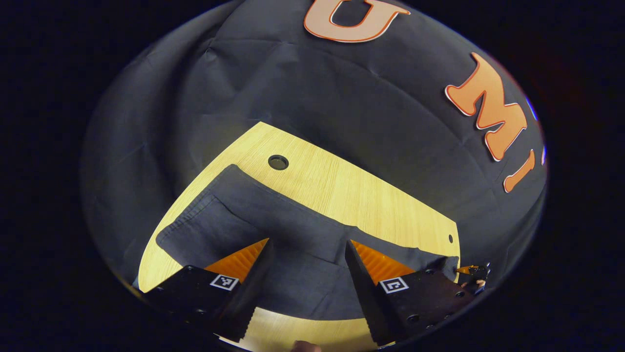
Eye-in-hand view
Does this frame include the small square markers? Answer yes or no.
Yes.
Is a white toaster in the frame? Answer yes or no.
No.
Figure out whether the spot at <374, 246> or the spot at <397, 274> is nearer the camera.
The spot at <397, 274>.
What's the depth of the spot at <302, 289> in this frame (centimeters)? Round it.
~22 centimeters.
